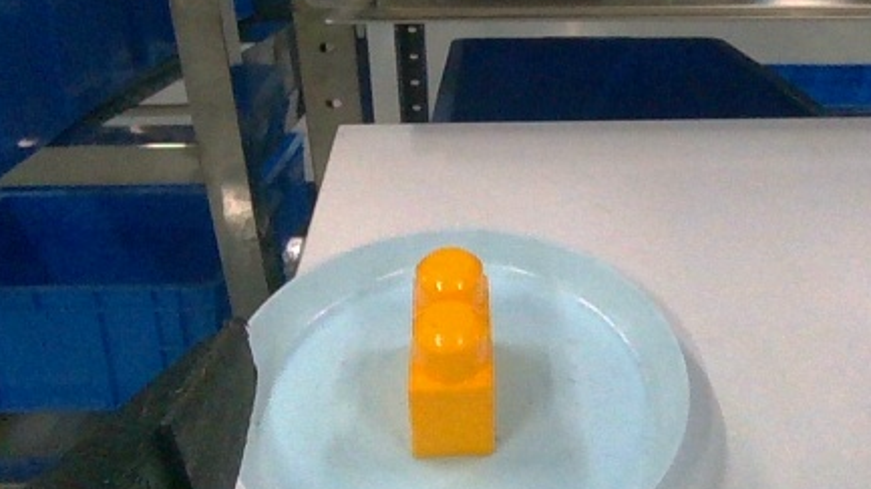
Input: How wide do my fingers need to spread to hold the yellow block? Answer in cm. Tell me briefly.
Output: roughly 2.8 cm
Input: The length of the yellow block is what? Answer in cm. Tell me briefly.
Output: It measures roughly 7.7 cm.
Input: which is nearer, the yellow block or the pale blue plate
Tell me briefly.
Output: The yellow block sits closer.
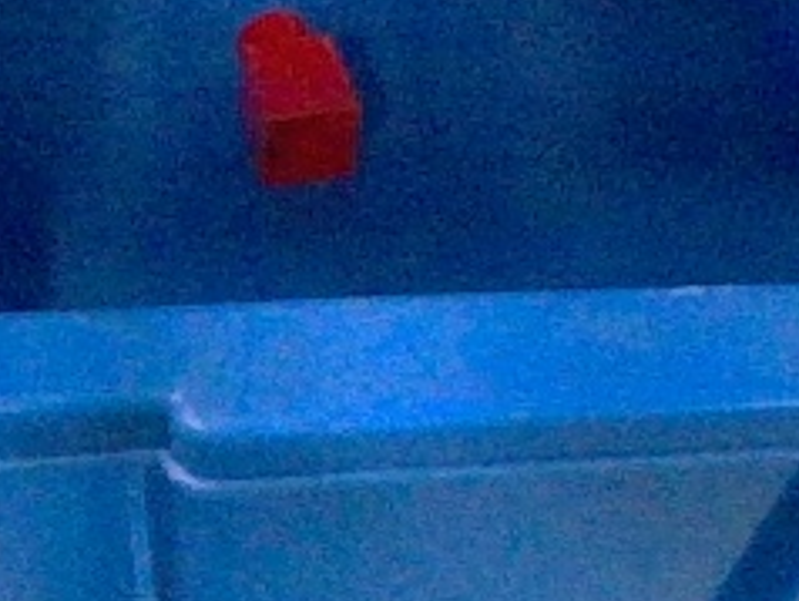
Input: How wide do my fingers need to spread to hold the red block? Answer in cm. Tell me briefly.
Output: roughly 3.6 cm
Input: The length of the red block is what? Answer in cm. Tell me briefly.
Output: It measures roughly 5.7 cm.
